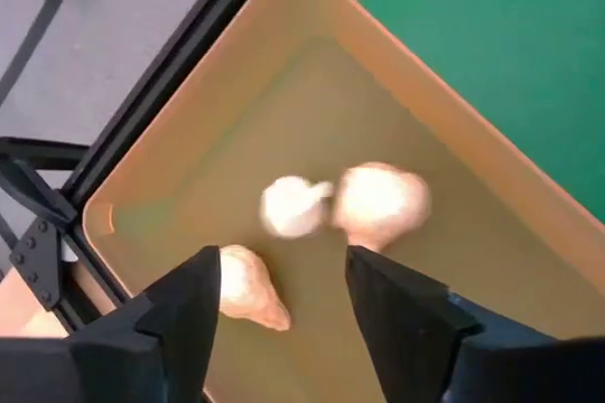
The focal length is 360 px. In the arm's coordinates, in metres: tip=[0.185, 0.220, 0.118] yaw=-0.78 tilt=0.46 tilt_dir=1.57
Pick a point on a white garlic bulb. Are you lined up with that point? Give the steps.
White garlic bulb: at (291, 213)
Spot straight below the gripper: (332, 230)
Gap right in the image ≈ -0.020 m
Gap up in the image ≈ 0.012 m
Image right, in the arm's axes = (cos(yaw), sin(yaw)) = (cos(-0.78), sin(-0.78)) = (0.711, -0.703)
Image up, in the arm's axes = (-sin(yaw), cos(yaw)) = (0.703, 0.711)
Move = gap right × image right + gap up × image up = -0.020 × (0.711, -0.703) + 0.012 × (0.703, 0.711) = (-0.006, 0.023) m
New position = tip + move = (0.185, 0.220) + (-0.006, 0.023) = (0.179, 0.243) m
Length of the move = √((-0.006)² + 0.023²) = 0.024 m
Lined up (within 0.02 m)? 0.024 ≥ 0.02, so no
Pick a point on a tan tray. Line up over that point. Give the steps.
Tan tray: at (307, 100)
Spot straight below the gripper: (332, 230)
Gap right in the image ≈ -0.014 m
Gap up in the image ≈ 0.080 m
Image right, in the arm's axes = (cos(yaw), sin(yaw)) = (cos(-0.78), sin(-0.78)) = (0.711, -0.703)
Image up, in the arm's axes = (-sin(yaw), cos(yaw)) = (0.703, 0.711)
Move = gap right × image right + gap up × image up = -0.014 × (0.711, -0.703) + 0.080 × (0.703, 0.711) = (0.046, 0.067) m
New position = tip + move = (0.185, 0.220) + (0.046, 0.067) = (0.231, 0.287) m
Length of the move = √(0.046² + 0.067²) = 0.081 m
Already lined up (within 0.02 m)? 0.081 ≥ 0.02, so no
